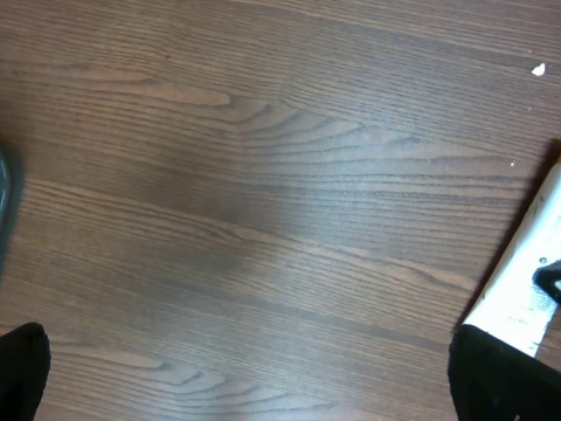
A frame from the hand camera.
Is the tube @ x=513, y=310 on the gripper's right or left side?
Right.
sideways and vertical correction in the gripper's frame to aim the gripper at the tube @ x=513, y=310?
Right 25.9 centimetres / down 17.2 centimetres.
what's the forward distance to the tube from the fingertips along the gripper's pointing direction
21.3 centimetres.
